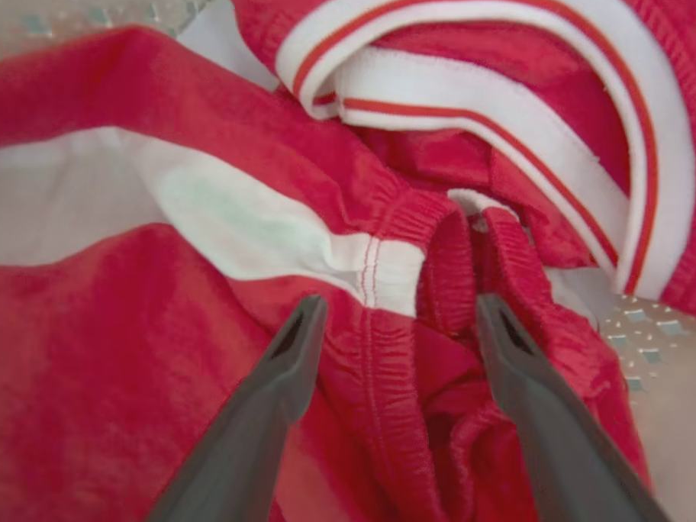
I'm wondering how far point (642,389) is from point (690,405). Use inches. ~0.6 inches.
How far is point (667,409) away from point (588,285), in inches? ~2.0 inches.
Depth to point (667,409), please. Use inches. ~4.2 inches.
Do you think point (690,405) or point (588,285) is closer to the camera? Point (690,405).
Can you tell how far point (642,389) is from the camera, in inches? ~4.6 inches.
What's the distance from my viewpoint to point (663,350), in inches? ~4.6 inches.
